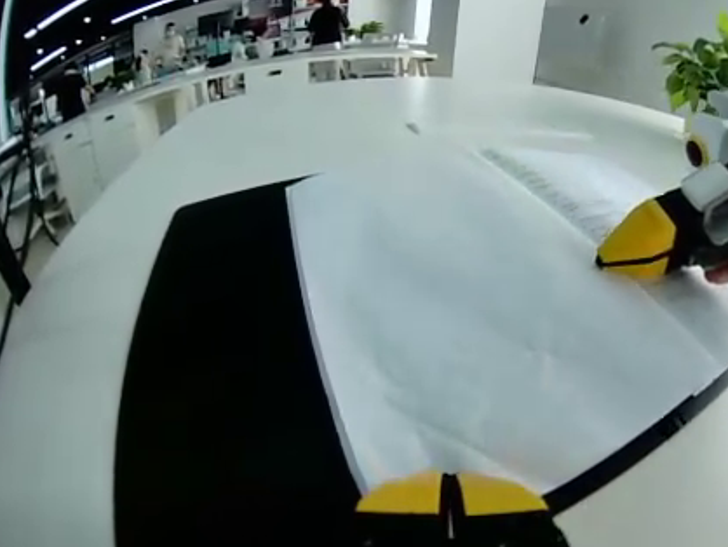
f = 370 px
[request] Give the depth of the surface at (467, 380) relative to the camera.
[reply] 144 mm
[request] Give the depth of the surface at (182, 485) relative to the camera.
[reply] 118 mm
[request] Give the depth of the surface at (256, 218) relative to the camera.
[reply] 281 mm
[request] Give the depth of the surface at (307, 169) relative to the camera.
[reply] 359 mm
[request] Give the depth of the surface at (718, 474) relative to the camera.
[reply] 83 mm
